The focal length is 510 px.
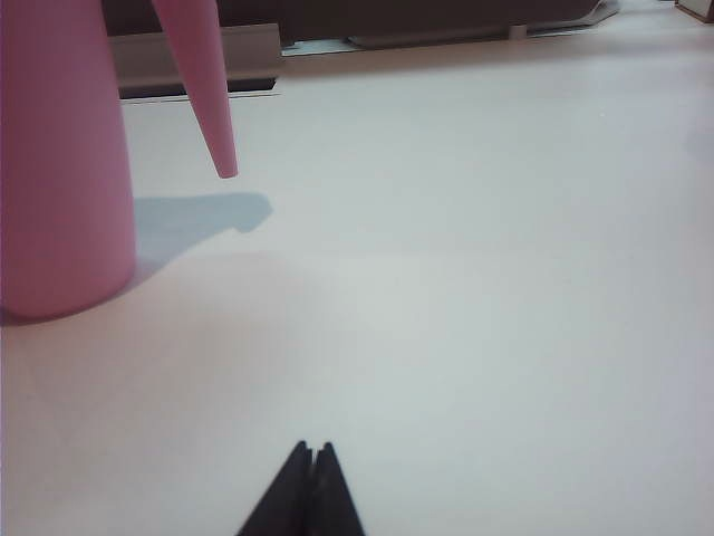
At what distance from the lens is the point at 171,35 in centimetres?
26.5

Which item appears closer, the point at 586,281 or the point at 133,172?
the point at 586,281

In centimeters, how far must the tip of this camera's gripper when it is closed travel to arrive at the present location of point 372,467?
13.5

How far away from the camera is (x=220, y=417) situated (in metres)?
0.248

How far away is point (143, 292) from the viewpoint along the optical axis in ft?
1.088

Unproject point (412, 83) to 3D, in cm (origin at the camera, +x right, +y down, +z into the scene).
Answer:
(5.9, -22.1, 61.3)

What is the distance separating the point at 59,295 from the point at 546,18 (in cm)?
68.8

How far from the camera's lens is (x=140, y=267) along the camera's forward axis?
354mm

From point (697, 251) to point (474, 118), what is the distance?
257mm

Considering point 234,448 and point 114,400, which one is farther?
point 114,400

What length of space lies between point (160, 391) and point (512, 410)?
6.97 inches

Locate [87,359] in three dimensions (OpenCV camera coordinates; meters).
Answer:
(-0.155, 0.052, 0.287)

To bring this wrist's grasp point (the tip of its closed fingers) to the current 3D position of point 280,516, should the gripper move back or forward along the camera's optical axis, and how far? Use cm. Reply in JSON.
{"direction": "back", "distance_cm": 1.8}

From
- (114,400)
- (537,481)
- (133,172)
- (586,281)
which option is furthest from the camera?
(133,172)

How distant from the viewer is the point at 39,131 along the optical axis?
0.244 metres

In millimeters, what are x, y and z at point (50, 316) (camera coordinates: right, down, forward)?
(-194, 31, 316)

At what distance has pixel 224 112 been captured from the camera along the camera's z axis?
30.1cm

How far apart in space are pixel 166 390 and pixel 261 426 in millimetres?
59

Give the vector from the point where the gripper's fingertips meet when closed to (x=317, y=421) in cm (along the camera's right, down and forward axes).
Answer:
(-1.3, 3.7, 14.6)

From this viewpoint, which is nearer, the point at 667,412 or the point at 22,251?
the point at 667,412

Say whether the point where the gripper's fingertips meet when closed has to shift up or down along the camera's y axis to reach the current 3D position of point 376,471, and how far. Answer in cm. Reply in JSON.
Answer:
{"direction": "down", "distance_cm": 5.1}

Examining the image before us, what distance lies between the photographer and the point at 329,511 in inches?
3.23

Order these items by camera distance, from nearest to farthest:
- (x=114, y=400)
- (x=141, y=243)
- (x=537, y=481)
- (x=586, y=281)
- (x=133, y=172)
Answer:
(x=537, y=481) < (x=114, y=400) < (x=586, y=281) < (x=141, y=243) < (x=133, y=172)

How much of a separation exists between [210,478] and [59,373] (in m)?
0.120

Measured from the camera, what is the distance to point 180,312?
1.024 ft

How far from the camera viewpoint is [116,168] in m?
0.293

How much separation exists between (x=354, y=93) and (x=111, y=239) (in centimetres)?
37.7
